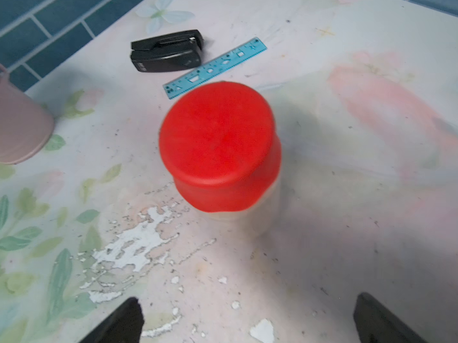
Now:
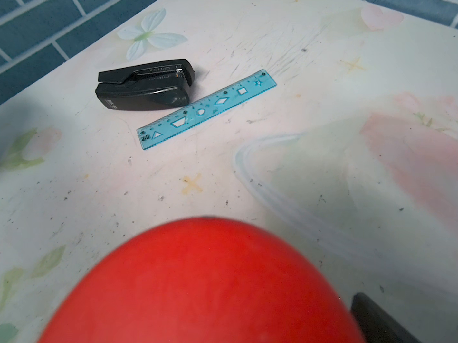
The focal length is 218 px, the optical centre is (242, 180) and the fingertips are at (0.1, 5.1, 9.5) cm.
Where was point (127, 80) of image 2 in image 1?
[153, 47]
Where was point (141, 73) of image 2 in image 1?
[163, 41]
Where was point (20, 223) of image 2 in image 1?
[86, 152]
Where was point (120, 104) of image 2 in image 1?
[148, 66]
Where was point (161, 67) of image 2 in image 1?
[178, 36]
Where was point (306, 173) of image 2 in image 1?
[288, 108]
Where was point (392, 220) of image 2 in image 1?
[343, 134]
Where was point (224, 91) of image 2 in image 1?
[227, 54]
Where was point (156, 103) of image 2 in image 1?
[175, 65]
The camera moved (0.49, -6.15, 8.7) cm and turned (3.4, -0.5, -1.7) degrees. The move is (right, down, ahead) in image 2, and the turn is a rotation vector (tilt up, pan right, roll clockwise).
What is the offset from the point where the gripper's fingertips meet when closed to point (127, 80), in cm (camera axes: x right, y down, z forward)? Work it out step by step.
Match in image 1: (153, 47)
Lens distortion: small
Without the rotation = (153, 47) rotated by (-3.4, 0.5, 1.7) degrees = (162, 62)
Shift in x = 162 − 127 = 35 px
Pixels from centre = 162 − 242 = -80 px
Depth = (focal length × move right − pixels from centre × move ahead) ÷ shift = (218 × 0.49 − (-80) × 8.7) ÷ 35 = (106.82 − (-696)) ÷ 35 = 802.82 ÷ 35 = 22.9 cm
Right of the camera ≈ -12.1 cm
Down from the camera ≈ -9.8 cm
Offset = (right, down, depth) − fingertips = (-12.1, -9.8, 22.9) − (0.1, 5.1, 9.5) = (-12.2, -14.9, 13.4) cm
Between the fingers? no
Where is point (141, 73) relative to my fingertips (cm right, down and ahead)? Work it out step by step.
Match in image 1: (163, 41)
Lens distortion: small
Without the rotation = (163, 41) rotated by (-3.4, 0.5, 1.7) degrees = (172, 57)
Shift in x = 172 − 141 = 31 px
Pixels from centre = 172 − 242 = -70 px
Depth = (focal length × move right − pixels from centre × move ahead) ÷ shift = (218 × 0.49 − (-70) × 8.7) ÷ 31 = (106.82 − (-609)) ÷ 31 = 715.82 ÷ 31 = 23.1 cm
Right of the camera ≈ -10.8 cm
Down from the camera ≈ -10.7 cm
Offset = (right, down, depth) − fingertips = (-10.8, -10.7, 23.1) − (0.1, 5.1, 9.5) = (-10.9, -15.8, 13.6) cm
Between the fingers? no
